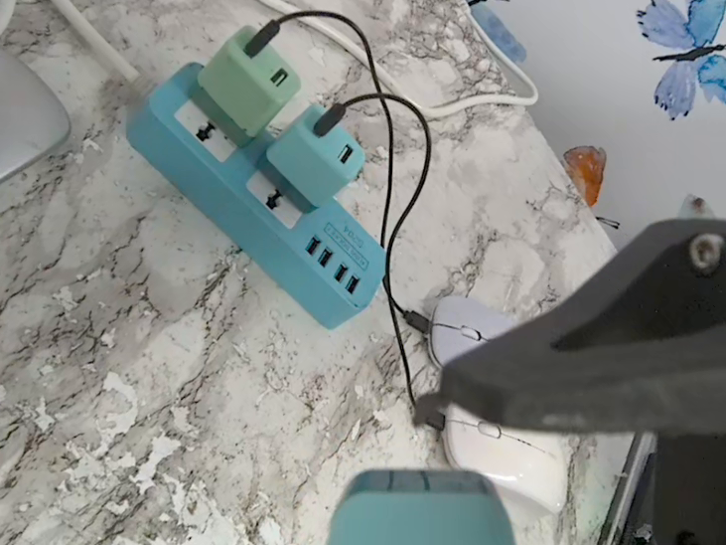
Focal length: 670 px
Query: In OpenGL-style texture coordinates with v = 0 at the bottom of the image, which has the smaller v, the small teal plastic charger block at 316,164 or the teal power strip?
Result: the teal power strip
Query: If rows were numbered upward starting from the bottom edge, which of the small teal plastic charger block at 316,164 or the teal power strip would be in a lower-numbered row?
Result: the teal power strip
